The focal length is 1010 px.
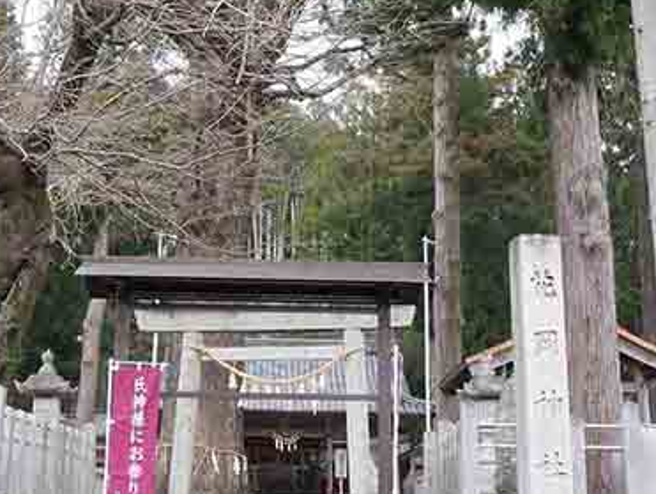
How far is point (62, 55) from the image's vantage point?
1055 cm

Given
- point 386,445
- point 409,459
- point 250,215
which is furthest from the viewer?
point 409,459

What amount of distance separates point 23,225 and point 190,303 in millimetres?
2805

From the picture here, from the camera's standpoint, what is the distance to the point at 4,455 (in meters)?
9.99

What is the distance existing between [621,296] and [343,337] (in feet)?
30.0

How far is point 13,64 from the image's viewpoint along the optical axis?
10.6 m

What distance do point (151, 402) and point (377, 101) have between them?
18785mm

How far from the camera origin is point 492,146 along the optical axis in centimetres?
2212

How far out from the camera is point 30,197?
36.6 ft

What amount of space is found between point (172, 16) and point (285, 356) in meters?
9.35

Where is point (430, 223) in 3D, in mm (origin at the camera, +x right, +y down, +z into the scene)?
(2583, -580, 25748)

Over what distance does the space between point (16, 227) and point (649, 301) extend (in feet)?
43.9

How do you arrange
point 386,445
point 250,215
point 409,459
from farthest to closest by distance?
point 409,459 > point 250,215 > point 386,445

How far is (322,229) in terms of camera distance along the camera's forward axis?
97.4 feet

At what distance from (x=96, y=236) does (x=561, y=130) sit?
43.6 ft

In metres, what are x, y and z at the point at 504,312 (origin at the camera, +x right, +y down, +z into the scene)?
(4.34, 1.61, 25.11)

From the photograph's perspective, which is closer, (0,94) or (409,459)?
(0,94)

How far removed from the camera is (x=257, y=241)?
22474 mm

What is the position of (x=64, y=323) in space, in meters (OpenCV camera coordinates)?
(-6.63, 1.91, 25.17)

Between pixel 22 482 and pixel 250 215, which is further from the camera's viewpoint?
pixel 250 215

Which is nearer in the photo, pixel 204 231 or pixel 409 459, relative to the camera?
pixel 204 231

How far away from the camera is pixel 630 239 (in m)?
25.0

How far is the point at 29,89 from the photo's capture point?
34.1ft
